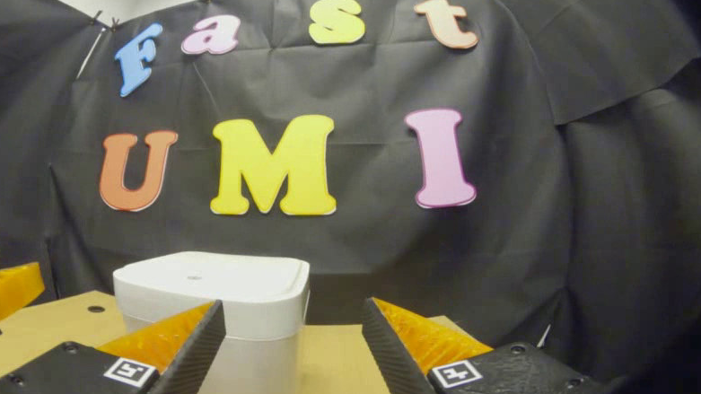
In camera coordinates, pixel [414, 281] has a depth of 72.6cm.
In this image, the depth of pixel [342, 312] is roughly 72.1cm.
From the camera's viewpoint, the closer of pixel [458, 371] and pixel [504, 309] is pixel [458, 371].
From where the picture was taken, pixel [530, 153] is about 71.6cm away.
The z-distance from the camera to pixel [57, 151] is 66.6cm.
The distance between the camera and pixel [100, 262] comes out to 67.3cm.
